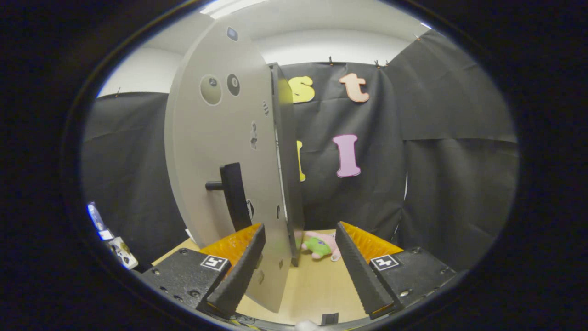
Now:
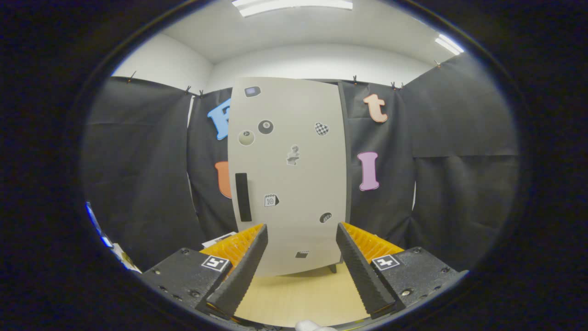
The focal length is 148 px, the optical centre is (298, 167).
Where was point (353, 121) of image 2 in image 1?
[329, 102]
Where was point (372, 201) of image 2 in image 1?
[354, 189]
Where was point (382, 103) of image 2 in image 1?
[362, 82]
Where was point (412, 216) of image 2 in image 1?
[404, 207]
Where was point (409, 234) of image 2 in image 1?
[400, 228]
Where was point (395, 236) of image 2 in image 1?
[384, 230]
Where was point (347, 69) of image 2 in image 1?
[323, 52]
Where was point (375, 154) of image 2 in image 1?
[354, 137]
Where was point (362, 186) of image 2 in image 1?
[340, 173]
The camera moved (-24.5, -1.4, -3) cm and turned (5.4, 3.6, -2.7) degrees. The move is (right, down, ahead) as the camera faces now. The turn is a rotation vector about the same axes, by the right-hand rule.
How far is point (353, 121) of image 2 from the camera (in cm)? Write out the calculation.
In image 1: (329, 102)
Lens distortion: too large to triangulate
Depth ~ 101.5 cm
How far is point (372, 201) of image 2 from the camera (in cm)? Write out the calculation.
In image 1: (354, 189)
Lens distortion: too large to triangulate
Depth ~ 99.6 cm
